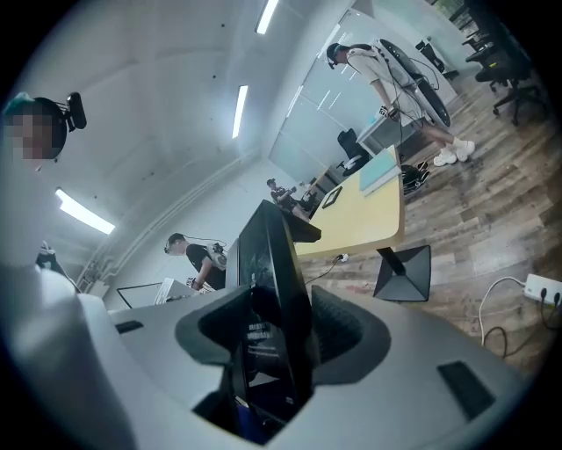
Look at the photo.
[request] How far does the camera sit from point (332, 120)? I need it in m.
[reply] The camera is 2.355 m from point (332, 120).
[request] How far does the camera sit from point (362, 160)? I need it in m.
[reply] The camera is 2.062 m from point (362, 160).
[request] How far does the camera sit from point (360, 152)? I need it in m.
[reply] The camera is 2.024 m from point (360, 152).
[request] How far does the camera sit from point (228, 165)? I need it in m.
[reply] The camera is 3.275 m from point (228, 165).
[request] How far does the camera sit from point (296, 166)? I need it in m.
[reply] The camera is 3.802 m from point (296, 166).
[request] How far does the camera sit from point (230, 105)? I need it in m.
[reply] The camera is 2.653 m from point (230, 105).
